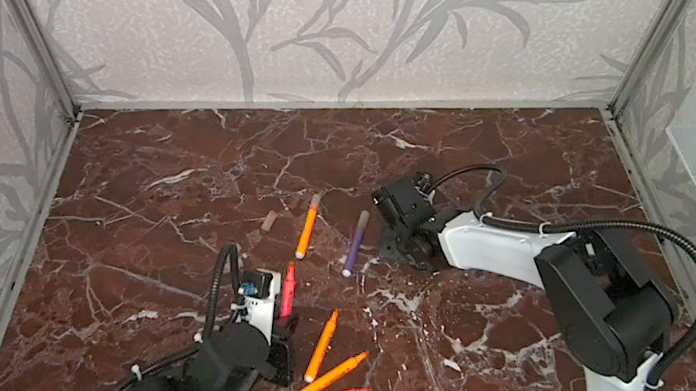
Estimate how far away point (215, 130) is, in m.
1.207
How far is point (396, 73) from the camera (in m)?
1.224
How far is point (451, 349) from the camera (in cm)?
90.2
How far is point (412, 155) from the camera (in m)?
1.157
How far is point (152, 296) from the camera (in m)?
0.963
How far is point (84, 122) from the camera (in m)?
1.223
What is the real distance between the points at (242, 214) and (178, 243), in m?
0.126
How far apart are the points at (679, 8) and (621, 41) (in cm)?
12.4
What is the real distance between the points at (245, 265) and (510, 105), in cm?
67.8
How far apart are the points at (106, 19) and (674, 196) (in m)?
1.148
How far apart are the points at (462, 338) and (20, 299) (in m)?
0.727
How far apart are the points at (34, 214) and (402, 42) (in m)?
0.799
